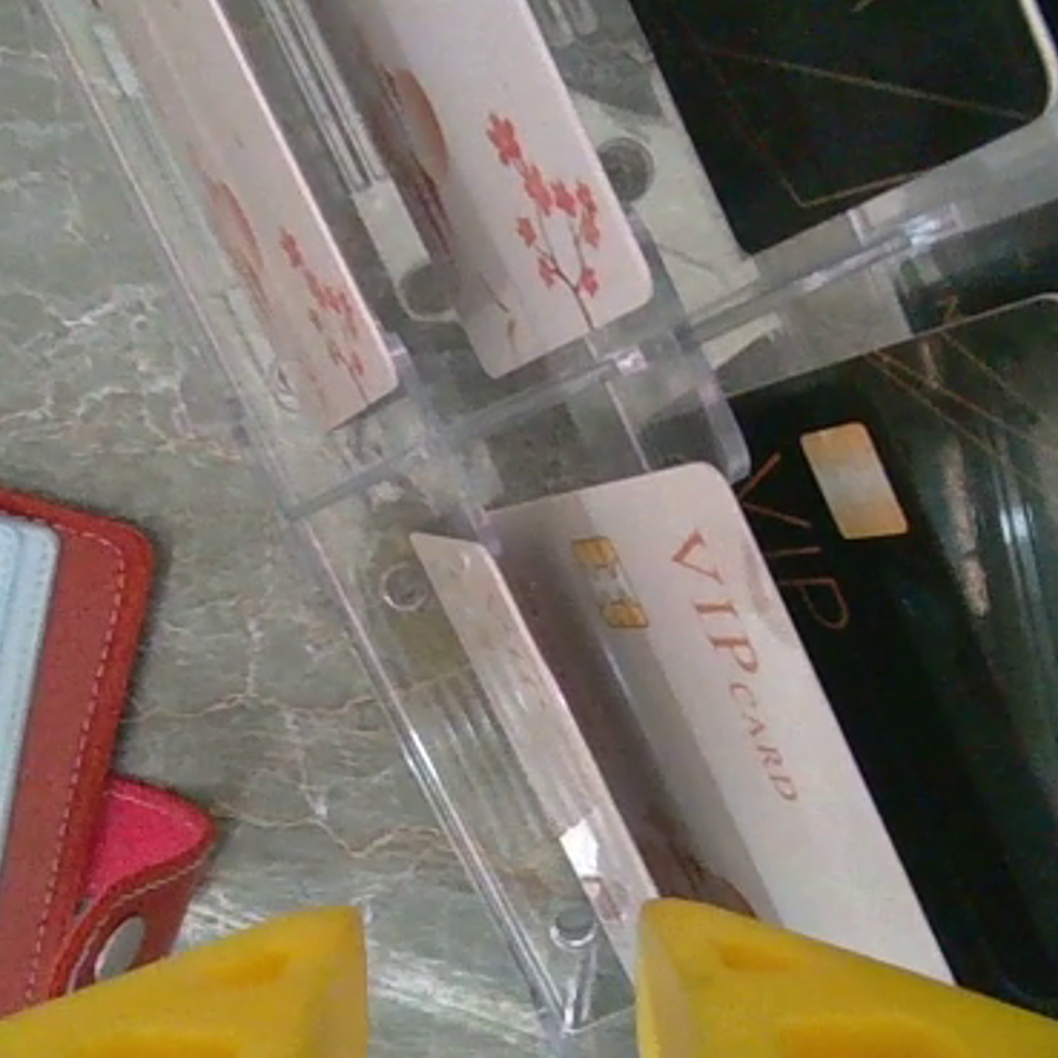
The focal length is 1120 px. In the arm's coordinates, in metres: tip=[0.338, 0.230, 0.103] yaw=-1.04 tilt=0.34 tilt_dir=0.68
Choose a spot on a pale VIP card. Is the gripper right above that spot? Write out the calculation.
Pale VIP card: pixel (741, 715)
Spot straight below the gripper: (522, 693)
Error right in the picture ≈ 0.023 m
Error up in the picture ≈ 0.014 m
Picture right, in the arm's axes = (cos(yaw), sin(yaw)) = (cos(-1.04), sin(-1.04)) = (0.506, -0.862)
Picture up, in the arm's axes = (-sin(yaw), cos(yaw)) = (0.862, 0.506)
Move = error right × picture right + error up × picture up = 0.023 × (0.506, -0.862) + 0.014 × (0.862, 0.506) = (0.024, -0.013) m
Goal = tip + move = (0.338, 0.230) + (0.024, -0.013) = (0.362, 0.217) m
Distance to move = √(0.024² + (-0.013)²) = 0.027 m
Lined up (within 0.02 m)? 0.027 ≥ 0.02, so no
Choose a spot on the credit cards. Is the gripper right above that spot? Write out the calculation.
Credit cards: pixel (483, 124)
Spot straight below the gripper: (522, 693)
Error right in the picture ≈ -0.003 m
Error up in the picture ≈ 0.072 m
Picture right, in the arm's axes = (cos(yaw), sin(yaw)) = (cos(-1.04), sin(-1.04)) = (0.506, -0.862)
Picture up, in the arm's axes = (-sin(yaw), cos(yaw)) = (0.862, 0.506)
Move = error right × picture right + error up × picture up = -0.003 × (0.506, -0.862) + 0.072 × (0.862, 0.506) = (0.061, 0.039) m
Goal = tip + move = (0.338, 0.230) + (0.061, 0.039) = (0.399, 0.269) m
Distance to move = √(0.061² + 0.039²) = 0.072 m
Lined up (within 0.02 m)? 0.072 ≥ 0.02, so no
